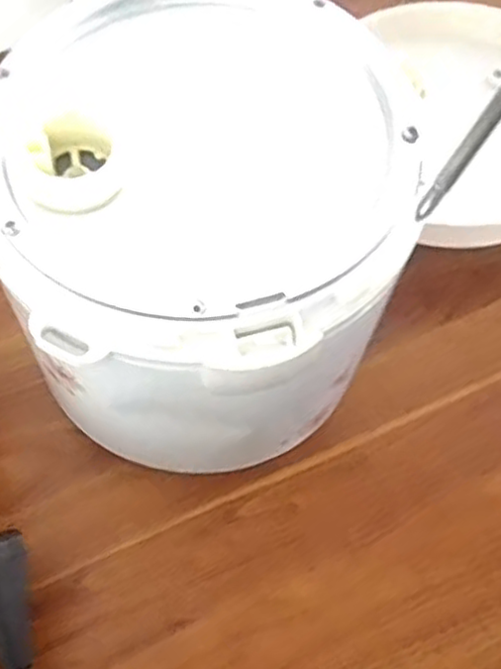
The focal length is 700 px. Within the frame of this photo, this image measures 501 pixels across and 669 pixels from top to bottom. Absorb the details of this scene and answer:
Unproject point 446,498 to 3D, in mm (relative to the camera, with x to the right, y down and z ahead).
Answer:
(120, 103, 440)

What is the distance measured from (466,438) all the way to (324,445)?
0.296ft

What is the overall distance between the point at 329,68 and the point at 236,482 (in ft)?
0.780

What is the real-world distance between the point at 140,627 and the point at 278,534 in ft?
0.326

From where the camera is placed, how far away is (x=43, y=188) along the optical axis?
0.304 m

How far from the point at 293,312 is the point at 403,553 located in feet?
0.704

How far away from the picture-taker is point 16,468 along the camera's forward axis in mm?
428

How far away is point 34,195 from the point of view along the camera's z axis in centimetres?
30.0

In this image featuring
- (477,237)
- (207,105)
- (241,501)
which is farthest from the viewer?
(477,237)

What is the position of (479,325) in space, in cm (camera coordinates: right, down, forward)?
(15.6, -0.3, 50.7)

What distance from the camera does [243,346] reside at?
0.283 m

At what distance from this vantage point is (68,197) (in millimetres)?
305

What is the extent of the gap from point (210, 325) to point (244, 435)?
10.2 centimetres

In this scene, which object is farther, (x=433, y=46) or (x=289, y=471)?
(x=433, y=46)

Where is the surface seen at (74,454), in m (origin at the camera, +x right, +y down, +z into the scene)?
(-0.113, 0.077, 0.437)

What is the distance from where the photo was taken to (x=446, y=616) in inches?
16.02

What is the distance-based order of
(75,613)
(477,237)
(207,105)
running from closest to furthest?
(207,105) < (75,613) < (477,237)

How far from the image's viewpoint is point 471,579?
1.375 feet

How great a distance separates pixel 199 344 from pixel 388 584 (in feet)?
0.732

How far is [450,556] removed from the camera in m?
0.425

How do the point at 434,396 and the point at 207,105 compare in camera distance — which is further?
the point at 434,396

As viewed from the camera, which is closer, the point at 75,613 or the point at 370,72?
the point at 370,72

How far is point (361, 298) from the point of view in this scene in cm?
29.8
